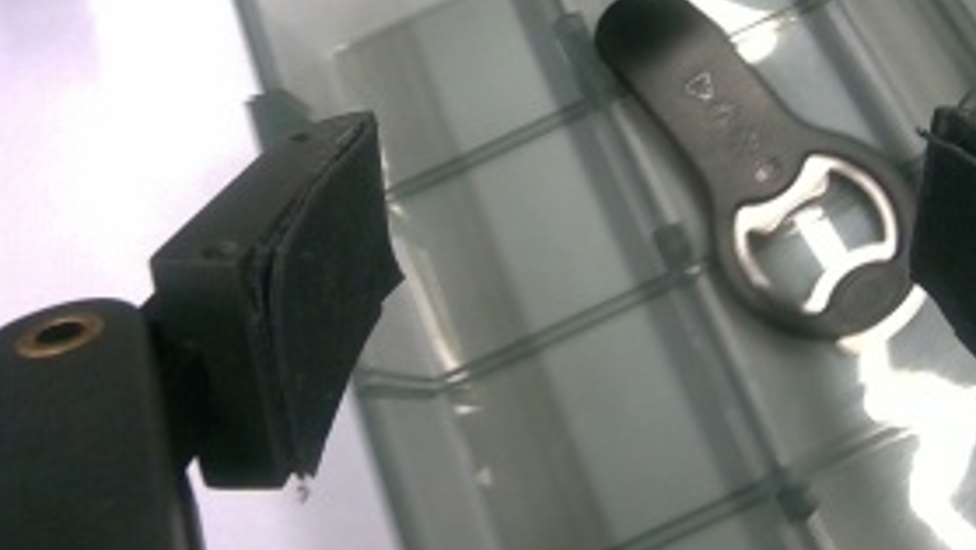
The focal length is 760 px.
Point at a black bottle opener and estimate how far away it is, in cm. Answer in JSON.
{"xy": [764, 159], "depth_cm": 17.4}
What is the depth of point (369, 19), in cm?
20.9
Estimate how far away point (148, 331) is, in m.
0.068
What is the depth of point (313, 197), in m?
0.080
